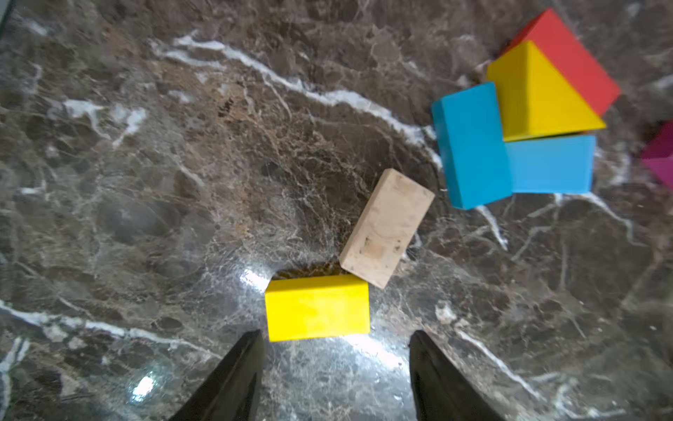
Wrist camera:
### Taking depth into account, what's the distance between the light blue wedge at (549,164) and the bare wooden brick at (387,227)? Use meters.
0.095

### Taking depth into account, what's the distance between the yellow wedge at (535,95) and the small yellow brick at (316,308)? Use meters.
0.152

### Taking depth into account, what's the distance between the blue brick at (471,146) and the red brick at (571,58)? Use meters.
0.066

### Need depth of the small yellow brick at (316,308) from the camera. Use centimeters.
13.7

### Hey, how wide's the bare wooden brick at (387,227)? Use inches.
1.2

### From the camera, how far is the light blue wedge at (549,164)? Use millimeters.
129

